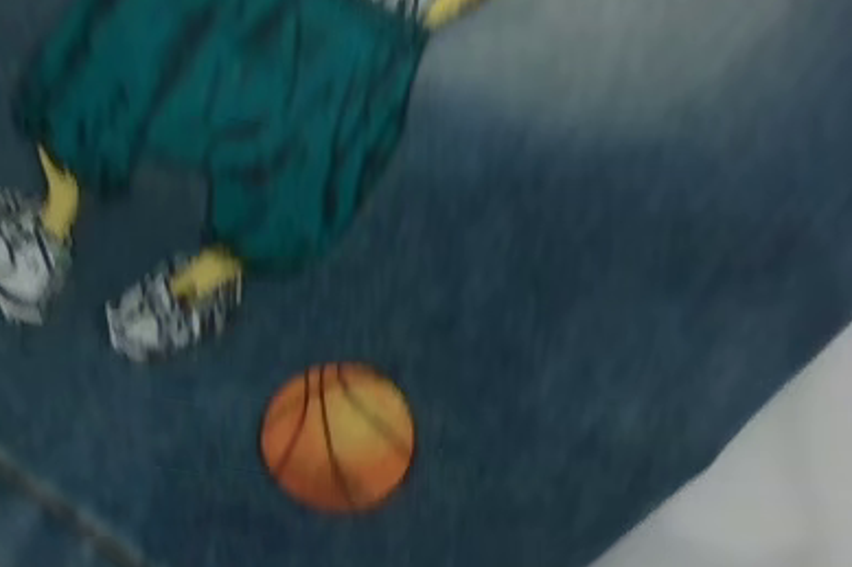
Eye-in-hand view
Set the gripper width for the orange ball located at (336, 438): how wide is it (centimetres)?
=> 2.8 centimeters
